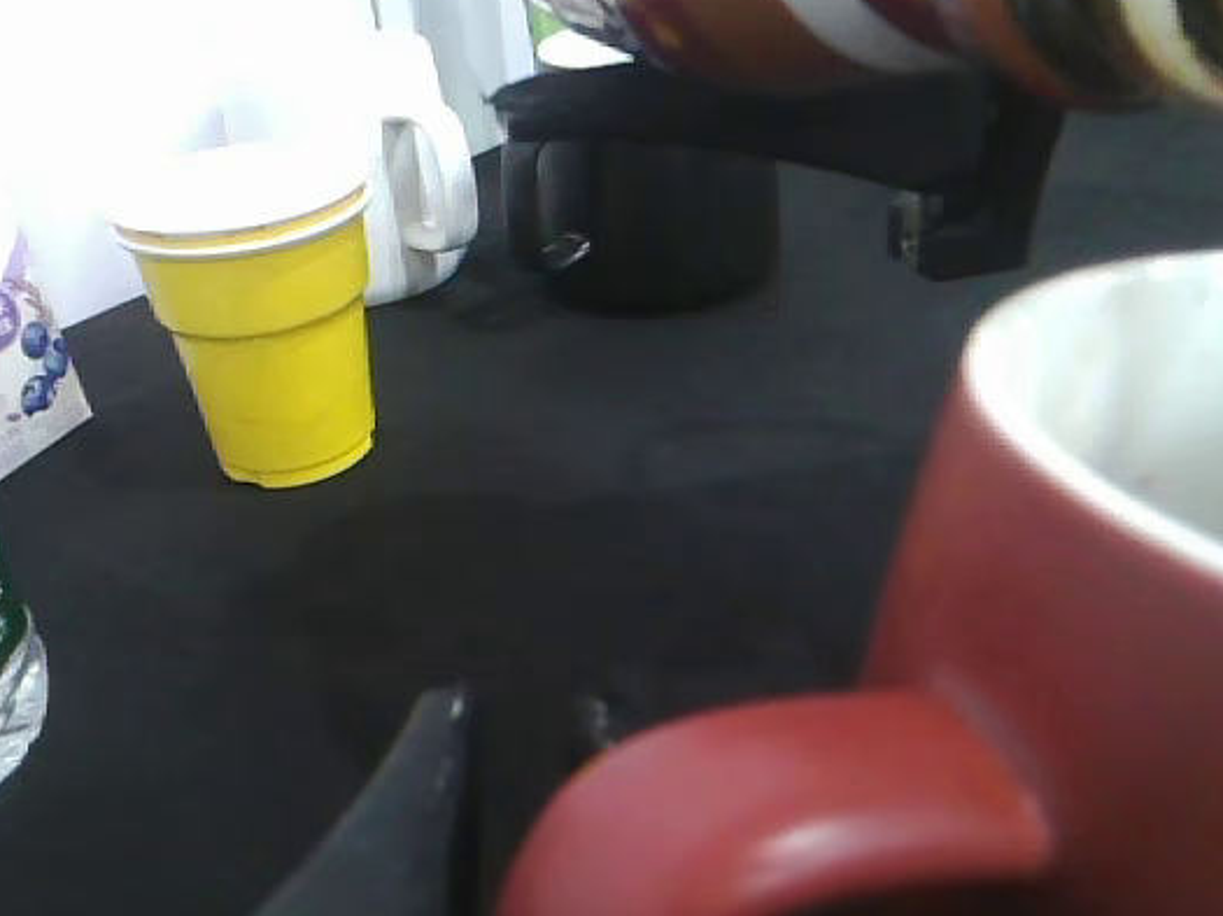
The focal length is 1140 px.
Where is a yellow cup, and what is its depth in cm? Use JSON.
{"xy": [273, 318], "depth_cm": 30.3}
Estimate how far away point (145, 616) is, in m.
0.283
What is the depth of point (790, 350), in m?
0.369
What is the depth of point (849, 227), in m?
0.453
